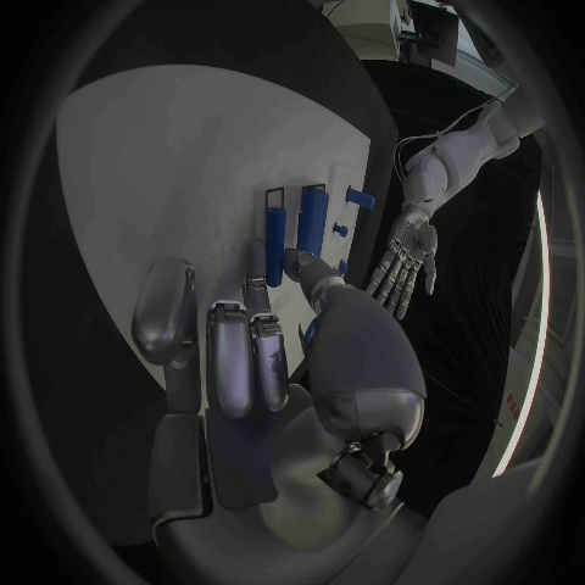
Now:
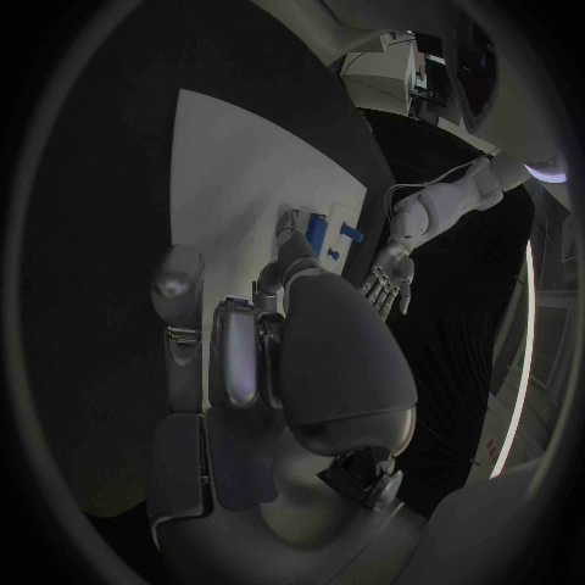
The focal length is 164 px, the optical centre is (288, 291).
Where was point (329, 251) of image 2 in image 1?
[335, 227]
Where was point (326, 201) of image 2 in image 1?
[323, 164]
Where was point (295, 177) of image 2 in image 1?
[274, 139]
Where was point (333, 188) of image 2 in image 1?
[331, 145]
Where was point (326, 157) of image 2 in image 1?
[315, 105]
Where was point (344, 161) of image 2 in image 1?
[340, 108]
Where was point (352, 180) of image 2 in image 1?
[353, 132]
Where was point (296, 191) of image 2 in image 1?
[279, 159]
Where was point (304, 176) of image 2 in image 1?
[287, 135]
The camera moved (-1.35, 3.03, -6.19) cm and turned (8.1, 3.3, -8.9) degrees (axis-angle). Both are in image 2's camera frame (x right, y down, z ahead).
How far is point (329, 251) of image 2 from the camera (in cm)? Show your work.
Match in image 1: (335, 227)
Lens distortion: too large to triangulate
Estimated depth ≈ 33.5 cm
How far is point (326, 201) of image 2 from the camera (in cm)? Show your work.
Match in image 1: (323, 164)
Lens distortion: too large to triangulate
Estimated depth ≈ 26.0 cm
